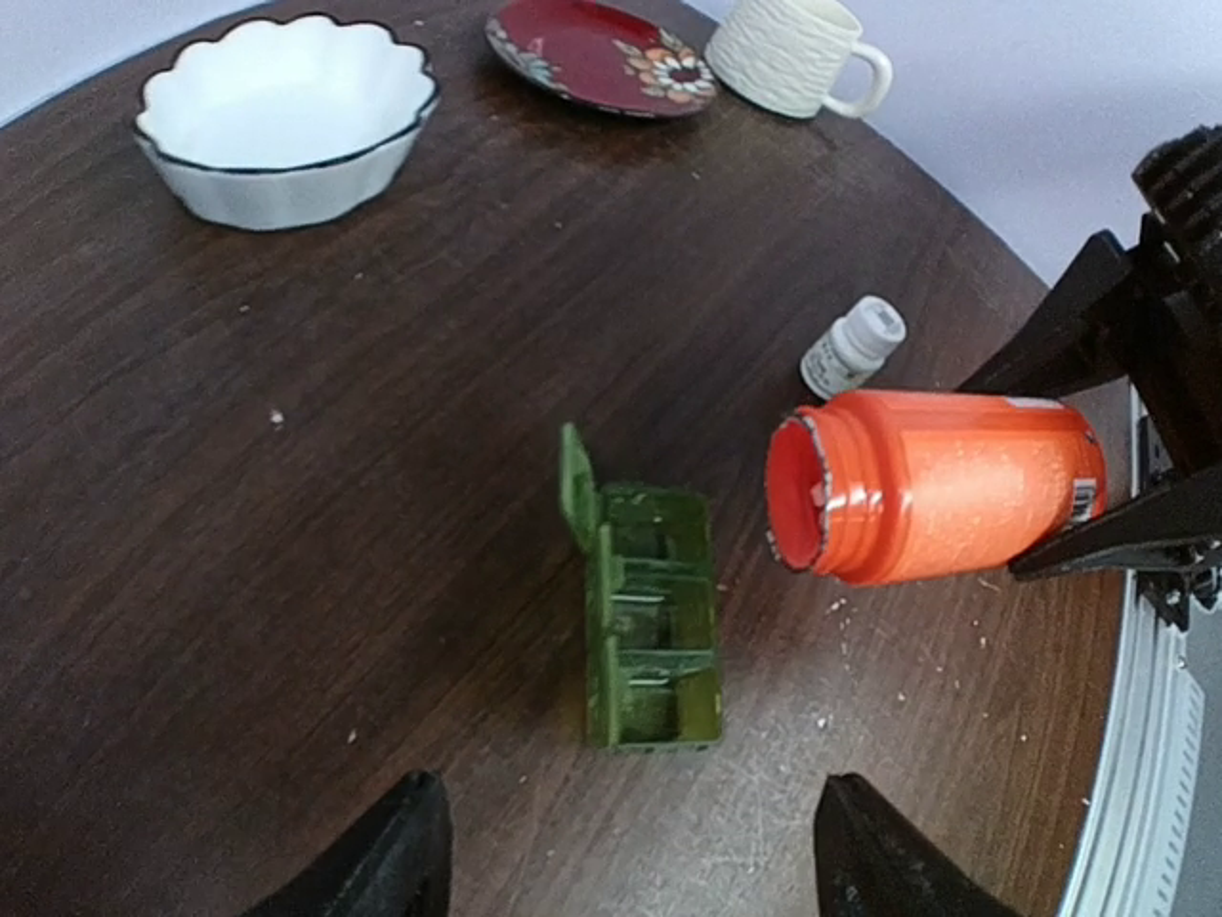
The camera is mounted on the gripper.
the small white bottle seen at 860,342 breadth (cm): 3
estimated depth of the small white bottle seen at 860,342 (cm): 27
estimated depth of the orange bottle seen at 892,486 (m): 0.15
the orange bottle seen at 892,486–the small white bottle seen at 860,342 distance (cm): 14
